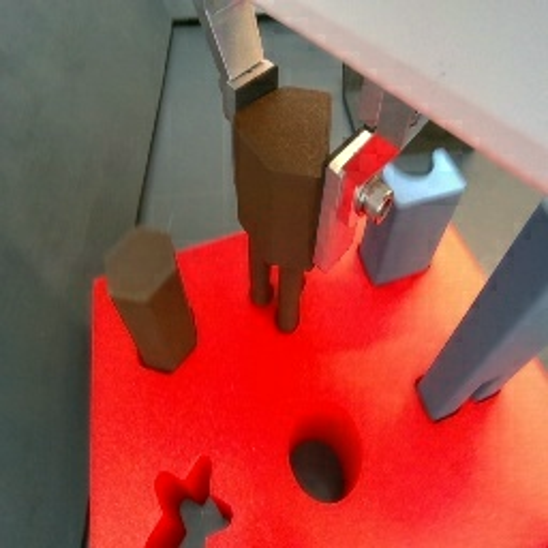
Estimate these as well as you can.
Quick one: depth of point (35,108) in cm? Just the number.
24.6
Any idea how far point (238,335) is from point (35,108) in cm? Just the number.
20.4
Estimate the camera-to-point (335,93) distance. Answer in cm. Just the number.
38.1
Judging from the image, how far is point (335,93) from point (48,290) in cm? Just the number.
32.0
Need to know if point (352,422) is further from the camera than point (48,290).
no
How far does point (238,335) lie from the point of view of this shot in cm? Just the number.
18.8
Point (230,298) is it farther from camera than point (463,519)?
yes
